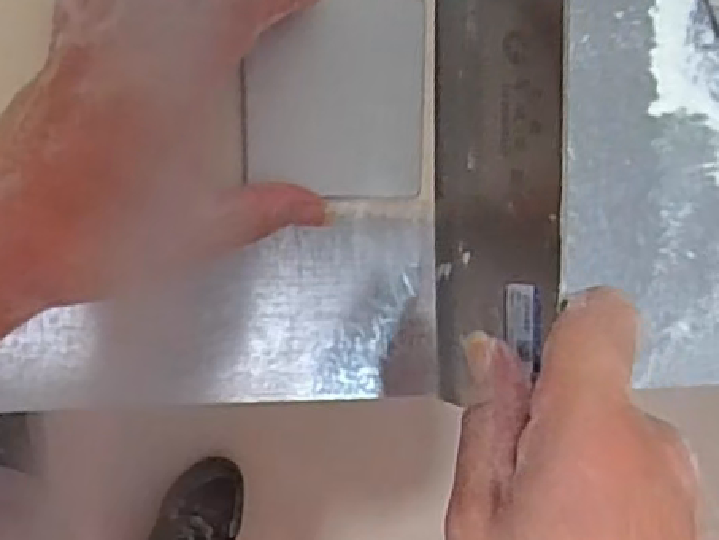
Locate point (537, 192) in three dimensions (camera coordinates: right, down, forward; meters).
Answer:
(0.060, -0.026, 0.313)

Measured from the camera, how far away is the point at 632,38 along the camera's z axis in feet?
1.410

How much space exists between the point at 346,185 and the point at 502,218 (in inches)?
3.15

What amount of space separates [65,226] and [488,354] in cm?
15.6

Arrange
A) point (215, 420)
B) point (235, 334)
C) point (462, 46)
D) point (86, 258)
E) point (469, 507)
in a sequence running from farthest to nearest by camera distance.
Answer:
point (215, 420)
point (235, 334)
point (462, 46)
point (86, 258)
point (469, 507)

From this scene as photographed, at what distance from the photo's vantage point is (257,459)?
52.62 inches

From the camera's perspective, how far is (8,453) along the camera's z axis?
3.486ft

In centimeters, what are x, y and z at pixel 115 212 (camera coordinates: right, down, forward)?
(-8.6, -2.1, 30.9)

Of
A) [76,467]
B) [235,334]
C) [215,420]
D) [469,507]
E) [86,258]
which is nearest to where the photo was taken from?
[469,507]

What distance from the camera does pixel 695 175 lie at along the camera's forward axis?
1.457 feet

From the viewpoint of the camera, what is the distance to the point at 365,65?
385 millimetres

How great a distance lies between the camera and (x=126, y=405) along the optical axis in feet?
3.858

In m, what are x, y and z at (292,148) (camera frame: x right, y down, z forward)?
(-0.029, -0.052, 0.381)

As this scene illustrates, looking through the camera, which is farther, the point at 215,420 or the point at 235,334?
the point at 215,420

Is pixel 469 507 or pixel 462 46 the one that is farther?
pixel 462 46

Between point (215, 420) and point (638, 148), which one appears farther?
point (215, 420)

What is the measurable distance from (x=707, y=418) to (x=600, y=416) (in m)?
1.697

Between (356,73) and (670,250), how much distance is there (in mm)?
177

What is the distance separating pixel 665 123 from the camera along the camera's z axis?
0.439 metres

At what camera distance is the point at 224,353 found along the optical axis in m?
0.400

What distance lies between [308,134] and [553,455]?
7.09 inches

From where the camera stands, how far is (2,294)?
0.978 ft

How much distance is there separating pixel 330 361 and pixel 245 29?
16.4 centimetres
